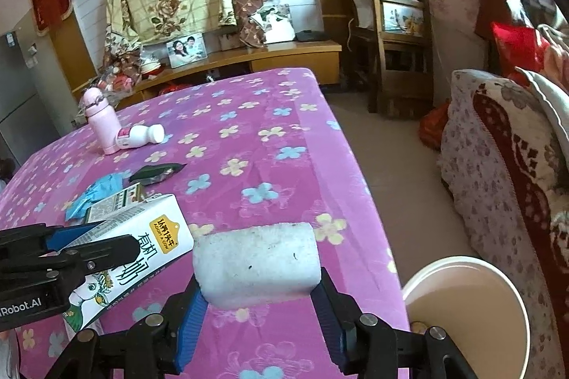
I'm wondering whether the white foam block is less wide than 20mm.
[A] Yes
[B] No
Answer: [B] No
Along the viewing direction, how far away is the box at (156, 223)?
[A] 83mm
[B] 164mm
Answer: [B] 164mm
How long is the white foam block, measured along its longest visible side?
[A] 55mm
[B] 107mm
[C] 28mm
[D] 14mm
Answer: [A] 55mm
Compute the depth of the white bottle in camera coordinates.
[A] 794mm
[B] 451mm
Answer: [B] 451mm
